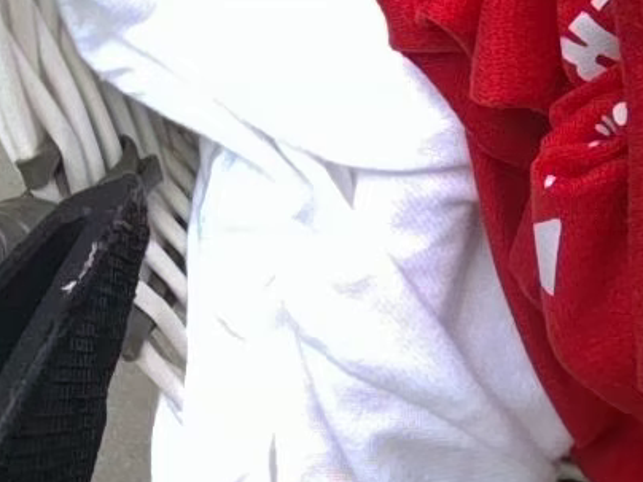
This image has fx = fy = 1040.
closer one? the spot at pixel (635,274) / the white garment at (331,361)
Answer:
The spot at pixel (635,274).
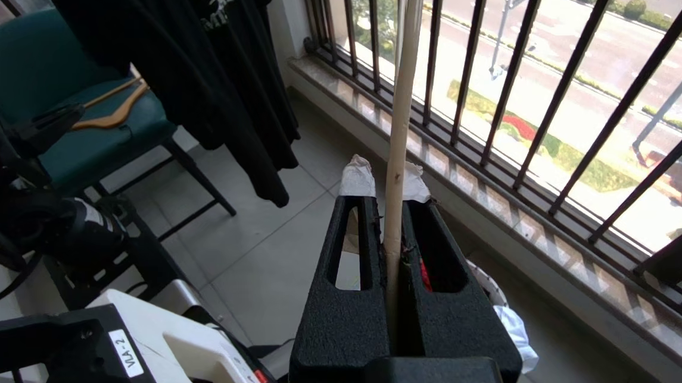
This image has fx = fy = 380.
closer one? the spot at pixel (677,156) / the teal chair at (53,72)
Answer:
The spot at pixel (677,156).
